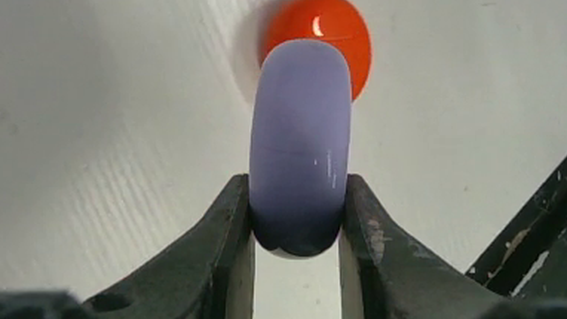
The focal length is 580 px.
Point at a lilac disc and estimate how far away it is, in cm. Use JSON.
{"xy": [302, 104], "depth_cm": 11.2}
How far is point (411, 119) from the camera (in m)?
0.29
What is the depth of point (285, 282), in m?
0.24
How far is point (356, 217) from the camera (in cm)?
11.2
